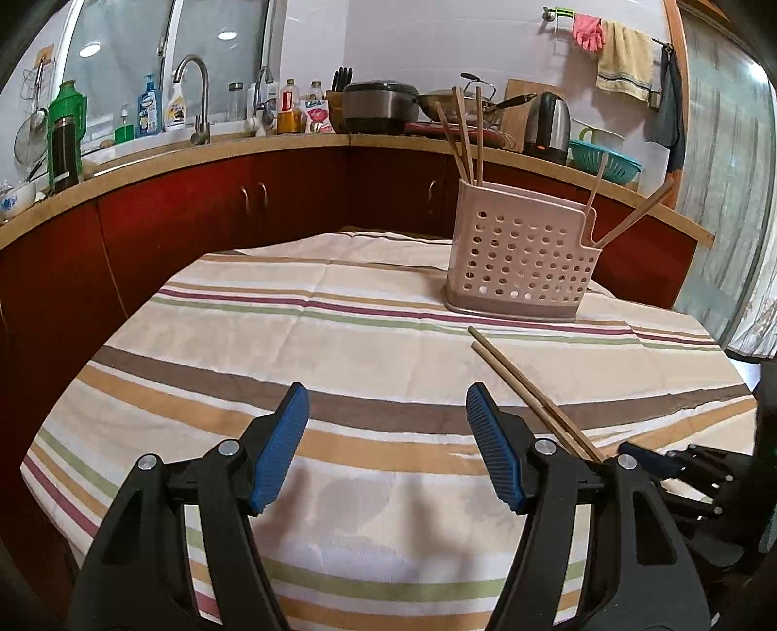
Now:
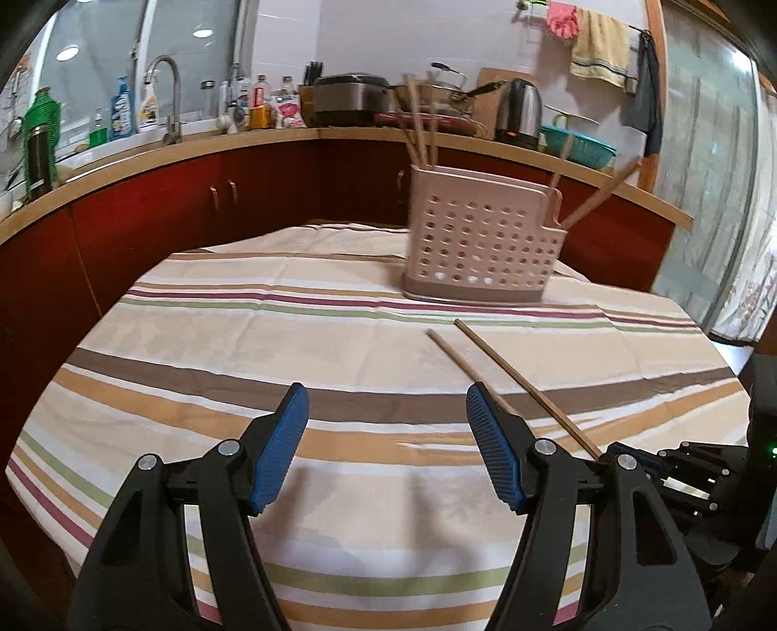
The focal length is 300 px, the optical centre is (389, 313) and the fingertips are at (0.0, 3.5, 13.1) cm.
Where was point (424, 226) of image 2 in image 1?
[471, 241]
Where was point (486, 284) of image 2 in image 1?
[526, 299]
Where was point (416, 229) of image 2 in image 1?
[463, 243]
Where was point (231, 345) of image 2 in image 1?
[274, 351]
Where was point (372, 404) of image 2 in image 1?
[423, 415]
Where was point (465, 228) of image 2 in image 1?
[510, 244]
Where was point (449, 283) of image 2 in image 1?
[492, 297]
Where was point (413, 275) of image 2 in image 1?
[456, 288]
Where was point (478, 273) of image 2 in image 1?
[519, 289]
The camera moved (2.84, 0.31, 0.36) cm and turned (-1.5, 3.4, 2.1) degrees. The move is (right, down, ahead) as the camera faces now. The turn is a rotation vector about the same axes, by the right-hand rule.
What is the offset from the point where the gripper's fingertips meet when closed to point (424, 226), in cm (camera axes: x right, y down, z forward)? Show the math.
In image 1: (471, 241)
Lens distortion: too large to triangulate
Depth by eye ≈ 29.9 cm
Right of the camera ≈ 3.7 cm
Down from the camera ≈ -8.9 cm
Offset = (right, down, depth) - fingertips = (3.7, -8.9, 29.9) - (0.0, 3.5, 13.1) = (3.7, -12.4, 16.8) cm
Between the fingers? no
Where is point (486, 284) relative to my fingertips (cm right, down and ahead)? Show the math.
In image 1: (526, 299)
Lens distortion: too large to triangulate
Depth by eye ≈ 33.1 cm
Right of the camera ≈ 11.2 cm
Down from the camera ≈ -3.3 cm
Offset = (right, down, depth) - fingertips = (11.2, -3.3, 33.1) - (0.0, 3.5, 13.1) = (11.2, -6.8, 20.0) cm
Between the fingers? no
